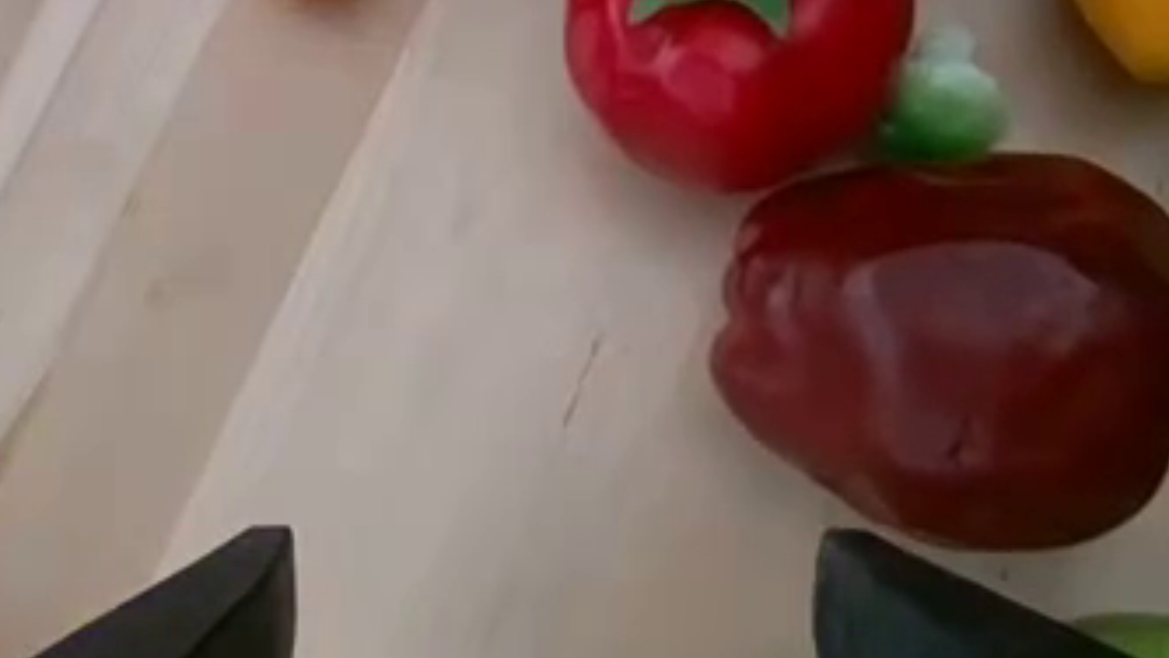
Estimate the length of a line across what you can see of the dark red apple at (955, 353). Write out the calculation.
True size: about 7.0 cm
Edges: (955, 166), (955, 547)
Apparent size = 547 - 166 = 381 px
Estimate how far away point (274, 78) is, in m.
0.286
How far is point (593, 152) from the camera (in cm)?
27.2
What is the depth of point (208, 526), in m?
0.275
